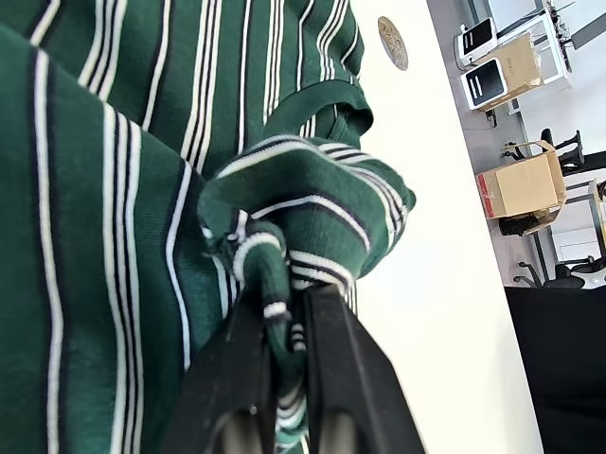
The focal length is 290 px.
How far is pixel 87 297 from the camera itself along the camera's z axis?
0.264ft

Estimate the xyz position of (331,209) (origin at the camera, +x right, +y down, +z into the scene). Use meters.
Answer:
(0.009, -0.011, 0.082)

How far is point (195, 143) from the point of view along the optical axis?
11.7 centimetres

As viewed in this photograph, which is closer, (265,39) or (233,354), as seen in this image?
(233,354)

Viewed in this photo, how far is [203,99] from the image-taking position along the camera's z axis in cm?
12.1

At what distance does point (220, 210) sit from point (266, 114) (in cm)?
8.6

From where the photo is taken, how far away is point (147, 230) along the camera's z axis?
0.09 meters

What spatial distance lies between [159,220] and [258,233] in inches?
1.61

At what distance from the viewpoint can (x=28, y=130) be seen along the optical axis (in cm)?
7.2

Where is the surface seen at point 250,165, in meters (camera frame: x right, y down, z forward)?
(-0.015, -0.024, 0.084)

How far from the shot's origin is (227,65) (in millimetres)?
133

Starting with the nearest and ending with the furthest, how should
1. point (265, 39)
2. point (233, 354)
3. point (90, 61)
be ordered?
point (233, 354) < point (90, 61) < point (265, 39)

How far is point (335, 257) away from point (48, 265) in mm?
76

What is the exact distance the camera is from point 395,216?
10.4 cm

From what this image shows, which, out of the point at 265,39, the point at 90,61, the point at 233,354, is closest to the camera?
the point at 233,354

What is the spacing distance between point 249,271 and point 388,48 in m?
0.31

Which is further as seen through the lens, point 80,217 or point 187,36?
point 187,36

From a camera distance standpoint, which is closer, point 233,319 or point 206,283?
point 233,319

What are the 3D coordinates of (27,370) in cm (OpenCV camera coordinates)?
(-6.8, 3.1, 7.0)

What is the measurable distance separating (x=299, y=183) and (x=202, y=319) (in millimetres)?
56

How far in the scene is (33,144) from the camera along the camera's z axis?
0.07 meters

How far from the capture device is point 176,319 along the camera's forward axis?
0.307 ft

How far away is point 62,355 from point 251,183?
0.222 ft
